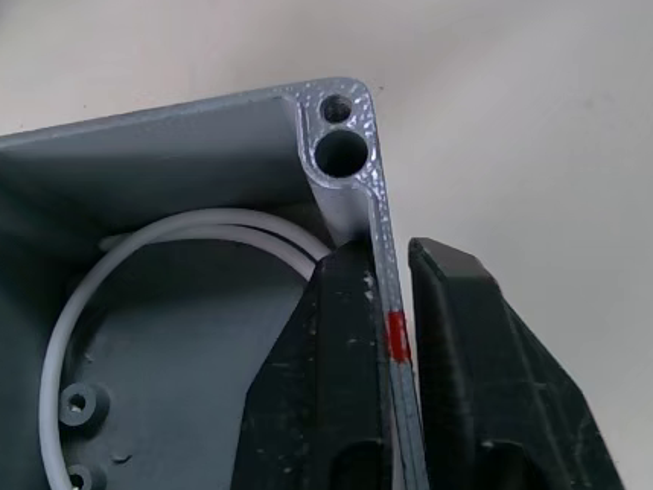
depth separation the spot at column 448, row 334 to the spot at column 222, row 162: 0.027 m.
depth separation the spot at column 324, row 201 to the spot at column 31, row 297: 0.025 m.
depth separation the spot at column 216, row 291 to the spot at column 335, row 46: 0.025 m.
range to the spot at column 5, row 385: 0.101 m.
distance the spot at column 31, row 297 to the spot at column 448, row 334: 0.078 m.
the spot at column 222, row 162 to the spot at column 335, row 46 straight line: 0.058 m.
